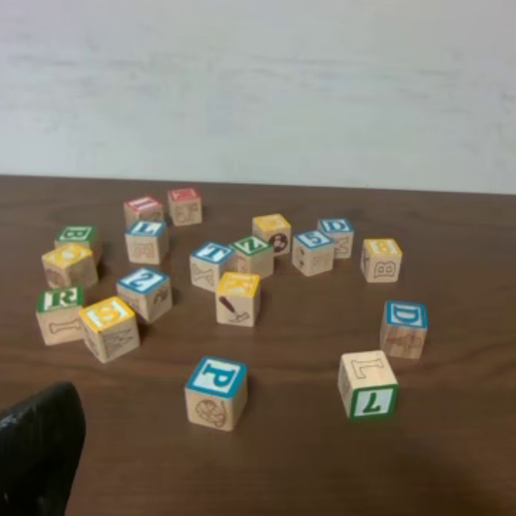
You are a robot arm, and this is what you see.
> If you had to point to where the green-lettered cube at (367,381) isn't, would you point right or left of centre?
(A) left (B) right
(A) left
> To stack the green-lettered cube at (367,381) on top of the yellow-faced cube at (109,317), which way across the picture must the green-lettered cube at (367,381) be moved, left or right?
(A) right (B) left
(B) left
> Is the yellow-faced cube at (109,317) closer to the image's right edge than to its left edge?
(A) yes (B) no
(B) no
